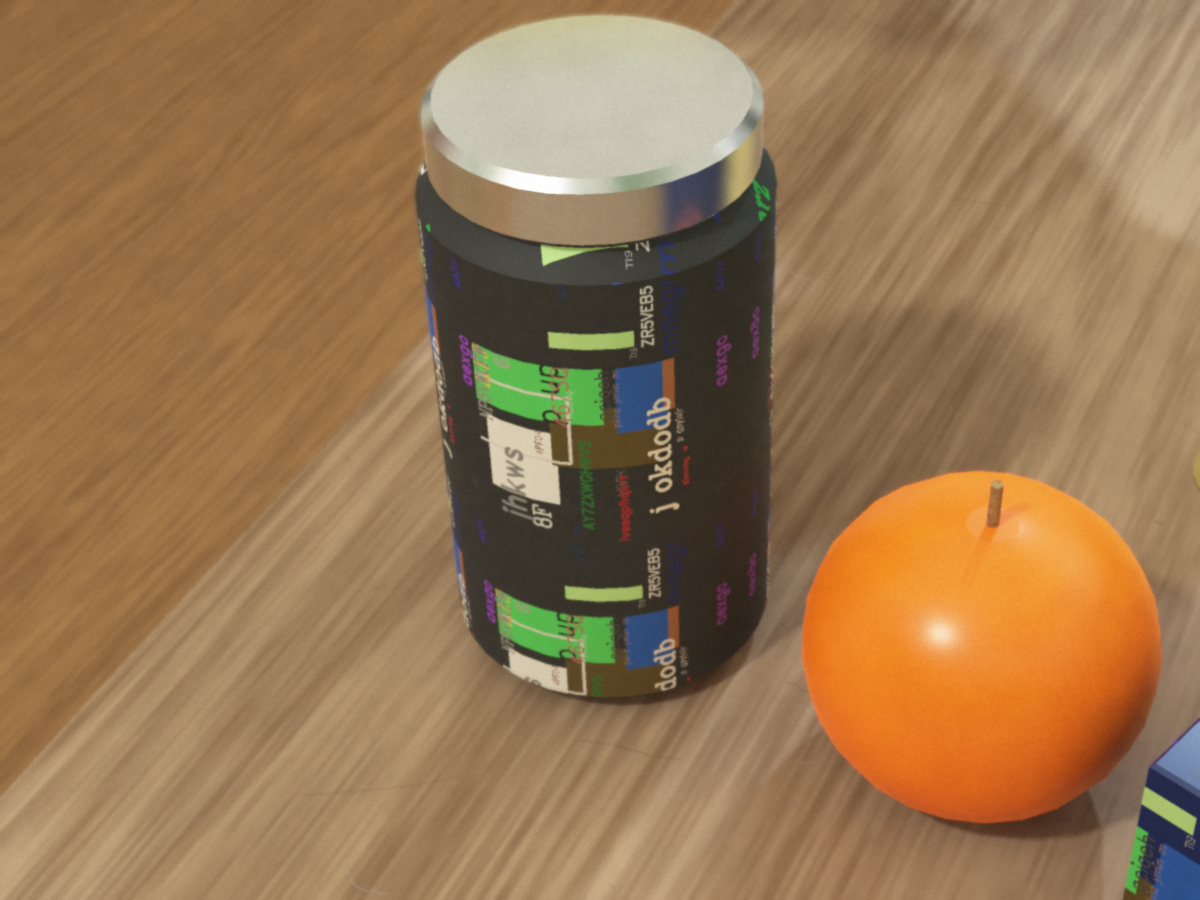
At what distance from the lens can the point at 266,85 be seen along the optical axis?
247.3cm

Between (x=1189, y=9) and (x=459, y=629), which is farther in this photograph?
(x=1189, y=9)

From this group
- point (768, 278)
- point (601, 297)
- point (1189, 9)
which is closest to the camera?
point (601, 297)

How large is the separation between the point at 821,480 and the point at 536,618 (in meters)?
0.104

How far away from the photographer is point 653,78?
396 millimetres

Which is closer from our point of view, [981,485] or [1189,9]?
[981,485]

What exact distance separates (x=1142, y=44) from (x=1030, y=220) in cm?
11.4

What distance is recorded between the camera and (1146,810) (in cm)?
37.0

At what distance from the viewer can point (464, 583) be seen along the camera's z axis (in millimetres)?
457

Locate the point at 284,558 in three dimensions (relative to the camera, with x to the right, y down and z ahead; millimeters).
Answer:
(-76, 26, 496)

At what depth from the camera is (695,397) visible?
40.2cm

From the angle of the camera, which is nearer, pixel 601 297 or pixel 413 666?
pixel 601 297

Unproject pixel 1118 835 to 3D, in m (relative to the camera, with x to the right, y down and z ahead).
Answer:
(0.106, 0.079, 0.422)

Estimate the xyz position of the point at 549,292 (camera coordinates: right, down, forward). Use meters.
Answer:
(-0.009, -0.029, 0.381)

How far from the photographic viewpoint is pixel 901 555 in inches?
15.65

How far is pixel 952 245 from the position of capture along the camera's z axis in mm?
587

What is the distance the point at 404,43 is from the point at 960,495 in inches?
87.29

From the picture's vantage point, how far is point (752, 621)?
45.9cm

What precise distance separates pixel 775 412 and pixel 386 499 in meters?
0.103

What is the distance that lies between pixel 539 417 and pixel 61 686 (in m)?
1.397

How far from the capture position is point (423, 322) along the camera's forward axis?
2089 mm

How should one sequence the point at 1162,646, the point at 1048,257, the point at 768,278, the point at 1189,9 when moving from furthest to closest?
1. the point at 1189,9
2. the point at 1048,257
3. the point at 1162,646
4. the point at 768,278

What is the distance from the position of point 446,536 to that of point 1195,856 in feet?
0.665
